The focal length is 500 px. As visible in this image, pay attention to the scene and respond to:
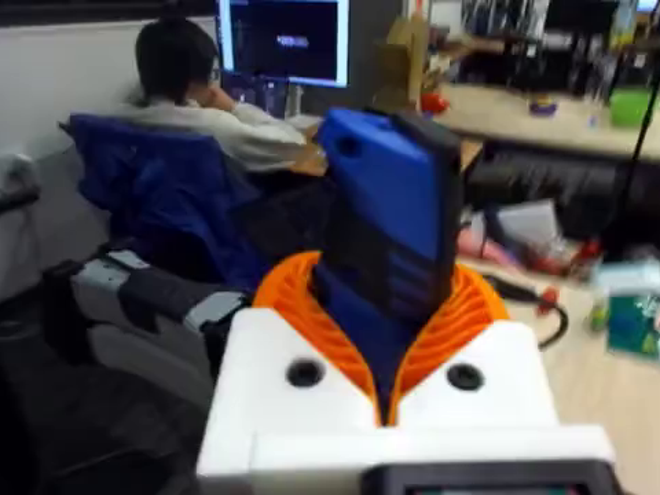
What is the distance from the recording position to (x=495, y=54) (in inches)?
157.69

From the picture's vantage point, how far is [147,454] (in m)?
1.620

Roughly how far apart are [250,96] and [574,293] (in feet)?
4.891

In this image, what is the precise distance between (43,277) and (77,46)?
79.56 inches

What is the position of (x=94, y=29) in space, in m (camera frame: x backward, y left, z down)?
(-2.213, 1.003, -0.933)

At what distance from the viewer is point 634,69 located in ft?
7.822

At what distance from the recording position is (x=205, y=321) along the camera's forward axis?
42.2cm

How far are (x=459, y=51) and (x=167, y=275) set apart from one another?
149.75 inches

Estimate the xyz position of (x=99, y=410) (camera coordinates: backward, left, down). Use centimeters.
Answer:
(-177.1, 77.5, 55.1)

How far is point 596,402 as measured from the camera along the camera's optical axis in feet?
2.000

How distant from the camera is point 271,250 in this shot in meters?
1.014

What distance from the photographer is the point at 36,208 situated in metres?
2.162

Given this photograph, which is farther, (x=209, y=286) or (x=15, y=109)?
(x=15, y=109)

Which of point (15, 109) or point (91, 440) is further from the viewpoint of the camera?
point (15, 109)

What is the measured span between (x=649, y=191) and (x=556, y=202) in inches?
17.10

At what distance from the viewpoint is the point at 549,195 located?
2623mm

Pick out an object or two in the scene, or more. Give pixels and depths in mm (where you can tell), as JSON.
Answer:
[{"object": "lit monitor", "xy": [288, 39], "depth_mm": 1861}, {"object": "seated person", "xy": [190, 83]}]
